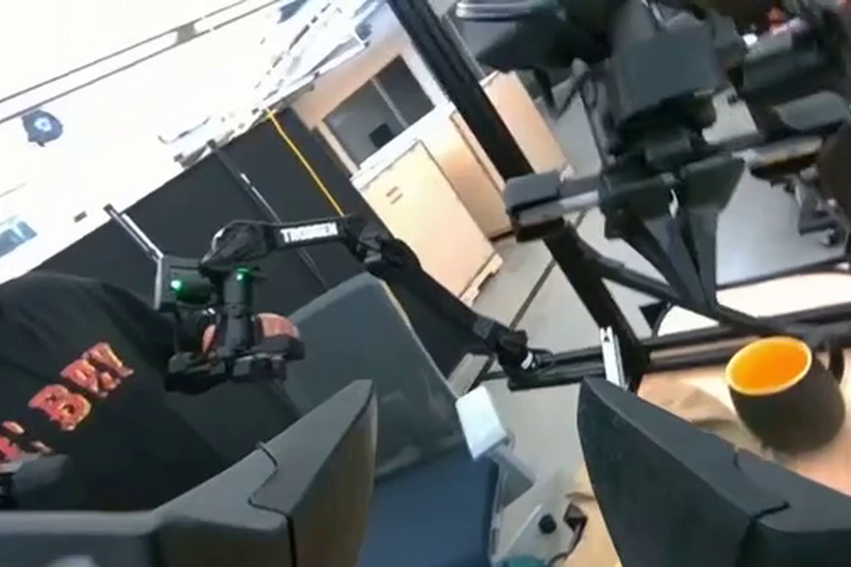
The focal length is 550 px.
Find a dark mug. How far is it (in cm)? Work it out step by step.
Pixel: (784, 386)
Endpoints: (783, 337), (787, 452)
Apparent span = √((787 − 783)² + (452 − 337)²) = 115 px
Actual span ≈ 12.9 cm
Distance = focal length × actual span / apparent span = 550 × 12.9 / 115 = 61.7 cm
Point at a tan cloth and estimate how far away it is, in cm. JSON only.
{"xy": [686, 400], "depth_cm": 75.7}
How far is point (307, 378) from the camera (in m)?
1.698
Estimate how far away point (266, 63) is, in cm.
337.9
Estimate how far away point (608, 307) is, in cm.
85.2
